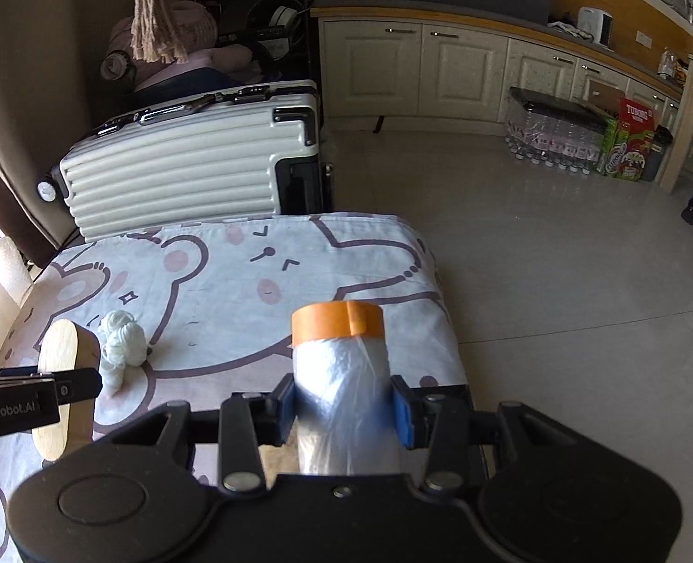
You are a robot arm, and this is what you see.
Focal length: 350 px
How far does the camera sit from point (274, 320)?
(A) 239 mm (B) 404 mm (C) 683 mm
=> (B)
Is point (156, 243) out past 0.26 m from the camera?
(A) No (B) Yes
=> (B)
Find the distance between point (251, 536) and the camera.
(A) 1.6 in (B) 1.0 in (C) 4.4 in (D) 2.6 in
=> (A)
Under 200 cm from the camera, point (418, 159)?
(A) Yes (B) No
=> (A)
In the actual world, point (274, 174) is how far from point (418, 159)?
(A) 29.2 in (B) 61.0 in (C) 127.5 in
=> (A)
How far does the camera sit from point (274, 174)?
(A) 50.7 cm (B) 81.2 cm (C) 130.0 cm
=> (A)
